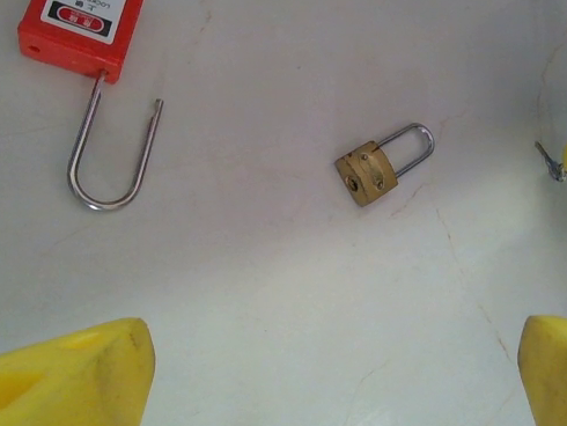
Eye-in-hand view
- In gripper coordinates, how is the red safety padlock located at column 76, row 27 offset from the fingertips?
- 10.6 centimeters left, then 4.5 centimeters up, then 12.3 centimeters forward
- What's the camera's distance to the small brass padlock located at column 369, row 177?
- 24.8 centimeters
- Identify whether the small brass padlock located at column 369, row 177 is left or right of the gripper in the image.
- right
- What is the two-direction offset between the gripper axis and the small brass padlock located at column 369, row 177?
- 2.0 centimeters right, then 3.8 centimeters down
